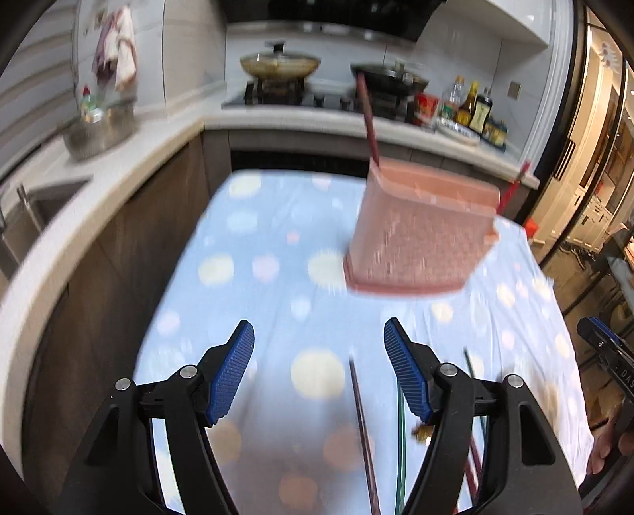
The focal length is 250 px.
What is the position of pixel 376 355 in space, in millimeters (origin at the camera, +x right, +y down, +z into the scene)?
(64, 105, 244)

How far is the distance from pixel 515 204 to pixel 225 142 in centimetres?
118.5

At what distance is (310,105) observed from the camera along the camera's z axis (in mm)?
739

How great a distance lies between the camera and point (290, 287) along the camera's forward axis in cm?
29.1

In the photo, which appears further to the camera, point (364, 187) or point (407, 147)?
point (407, 147)

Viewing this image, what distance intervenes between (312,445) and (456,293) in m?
0.276

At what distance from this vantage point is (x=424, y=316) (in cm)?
28.2

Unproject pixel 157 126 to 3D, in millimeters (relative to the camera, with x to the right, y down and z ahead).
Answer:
(-483, -398, 548)

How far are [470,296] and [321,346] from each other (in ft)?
0.778

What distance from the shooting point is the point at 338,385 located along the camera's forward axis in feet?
0.711

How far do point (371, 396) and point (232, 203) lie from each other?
0.352 m

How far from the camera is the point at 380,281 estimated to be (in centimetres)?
28.6

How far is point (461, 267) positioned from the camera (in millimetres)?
276

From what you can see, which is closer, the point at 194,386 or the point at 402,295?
the point at 194,386

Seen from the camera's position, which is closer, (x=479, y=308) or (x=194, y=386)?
(x=194, y=386)

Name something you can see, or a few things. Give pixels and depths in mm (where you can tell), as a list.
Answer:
- dotted blue tablecloth [276, 245]: 336 mm
- kitchen counter [276, 118]: 629 mm
- dark chopstick [362, 429]: 187 mm
- metal pot [97, 126]
- sink [38, 206]
- green chopstick [400, 449]: 172 mm

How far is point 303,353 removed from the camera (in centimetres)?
23.7

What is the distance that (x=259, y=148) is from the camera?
710 millimetres
